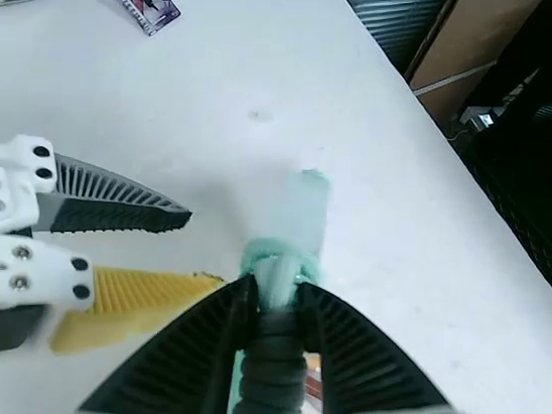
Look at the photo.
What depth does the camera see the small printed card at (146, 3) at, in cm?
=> 46.7 cm
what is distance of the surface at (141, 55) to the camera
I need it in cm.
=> 45.3 cm
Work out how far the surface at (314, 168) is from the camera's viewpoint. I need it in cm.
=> 45.4 cm
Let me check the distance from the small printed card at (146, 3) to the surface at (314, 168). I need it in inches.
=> 9.2 in
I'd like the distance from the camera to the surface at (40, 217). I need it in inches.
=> 6.8 in
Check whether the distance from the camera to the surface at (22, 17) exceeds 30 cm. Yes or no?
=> yes
